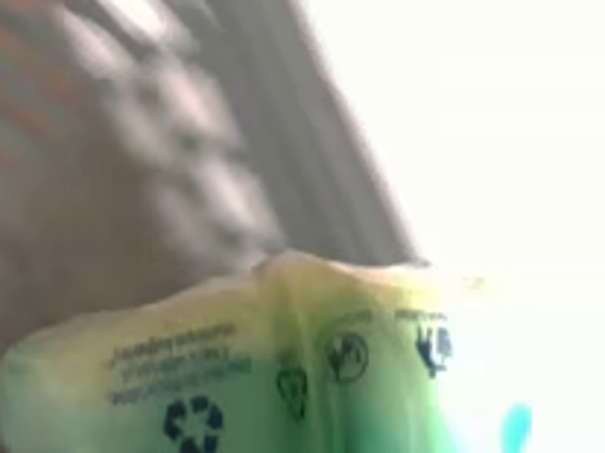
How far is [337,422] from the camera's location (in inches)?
3.04

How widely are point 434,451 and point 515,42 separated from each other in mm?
437

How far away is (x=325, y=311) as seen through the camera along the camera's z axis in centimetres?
8.3

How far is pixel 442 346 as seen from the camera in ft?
0.272

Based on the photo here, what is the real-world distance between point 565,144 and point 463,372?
422 mm

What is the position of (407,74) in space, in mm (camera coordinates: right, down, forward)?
(55, -79, 516)

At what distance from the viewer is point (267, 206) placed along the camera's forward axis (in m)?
0.312

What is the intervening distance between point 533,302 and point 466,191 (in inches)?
2.66

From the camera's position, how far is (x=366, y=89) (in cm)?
53.0

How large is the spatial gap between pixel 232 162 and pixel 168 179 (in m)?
0.027

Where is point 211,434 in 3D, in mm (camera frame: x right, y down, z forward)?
(-7, 17, 76)

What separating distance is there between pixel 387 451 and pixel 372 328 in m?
0.011

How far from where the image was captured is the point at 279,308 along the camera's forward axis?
83 millimetres

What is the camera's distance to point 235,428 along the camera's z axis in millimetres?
76

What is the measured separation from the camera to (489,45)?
1.625ft

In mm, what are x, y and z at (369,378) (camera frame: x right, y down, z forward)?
(6, 13, 79)

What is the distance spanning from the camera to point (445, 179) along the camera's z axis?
0.510m
